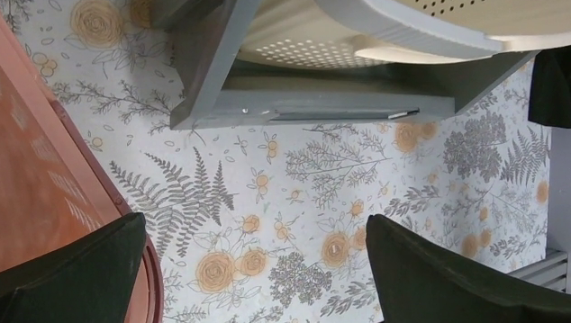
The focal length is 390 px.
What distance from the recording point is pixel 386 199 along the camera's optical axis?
1.590 ft

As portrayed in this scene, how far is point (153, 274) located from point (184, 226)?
0.618 ft

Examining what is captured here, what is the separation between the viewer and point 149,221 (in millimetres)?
325

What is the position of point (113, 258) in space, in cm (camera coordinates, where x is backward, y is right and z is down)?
(-11.3, -5.2, 3.0)

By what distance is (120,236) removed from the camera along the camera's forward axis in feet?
0.391

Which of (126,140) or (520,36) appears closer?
(520,36)

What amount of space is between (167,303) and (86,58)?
0.219m

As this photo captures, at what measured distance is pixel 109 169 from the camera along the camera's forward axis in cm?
30.6

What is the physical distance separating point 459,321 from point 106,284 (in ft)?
0.303

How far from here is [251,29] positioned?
10.32 inches

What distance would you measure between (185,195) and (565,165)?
726 millimetres

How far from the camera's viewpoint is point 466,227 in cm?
57.9

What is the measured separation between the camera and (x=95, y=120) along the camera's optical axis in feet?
0.977

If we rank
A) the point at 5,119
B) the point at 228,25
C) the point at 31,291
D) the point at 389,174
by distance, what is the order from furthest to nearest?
the point at 389,174 → the point at 5,119 → the point at 228,25 → the point at 31,291

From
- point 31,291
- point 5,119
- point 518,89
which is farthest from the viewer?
point 518,89

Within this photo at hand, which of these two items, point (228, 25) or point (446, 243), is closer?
point (228, 25)

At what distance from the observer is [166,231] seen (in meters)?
0.334

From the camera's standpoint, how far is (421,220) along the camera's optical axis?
1.716 feet

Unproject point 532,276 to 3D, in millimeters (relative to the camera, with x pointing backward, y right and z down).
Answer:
(-694, 433, 203)

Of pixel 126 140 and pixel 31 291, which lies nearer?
pixel 31 291

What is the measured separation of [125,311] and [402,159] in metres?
0.424

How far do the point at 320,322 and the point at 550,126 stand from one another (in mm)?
547

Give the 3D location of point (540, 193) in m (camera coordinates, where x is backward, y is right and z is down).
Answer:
(-0.694, 0.443, 0.057)
